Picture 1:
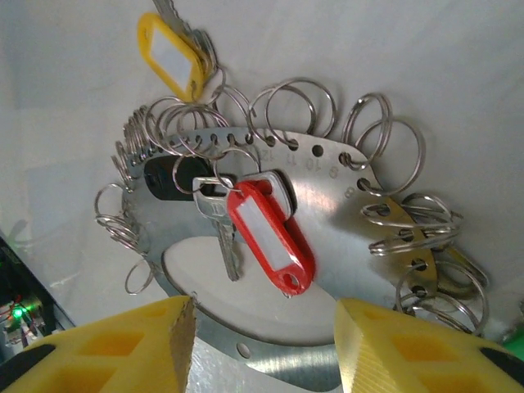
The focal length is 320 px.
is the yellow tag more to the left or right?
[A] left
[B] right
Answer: [A] left
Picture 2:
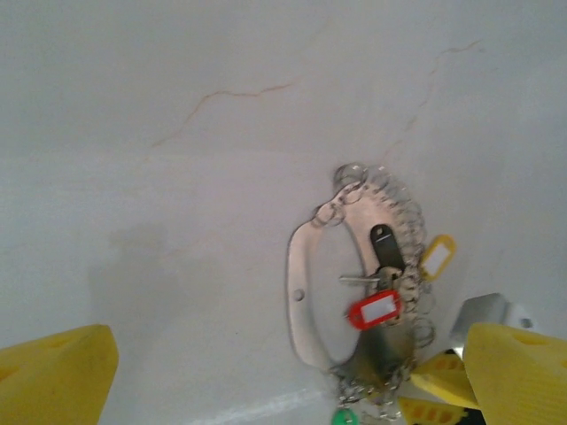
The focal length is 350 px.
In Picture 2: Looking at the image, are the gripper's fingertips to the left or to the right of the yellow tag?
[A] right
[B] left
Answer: [B] left
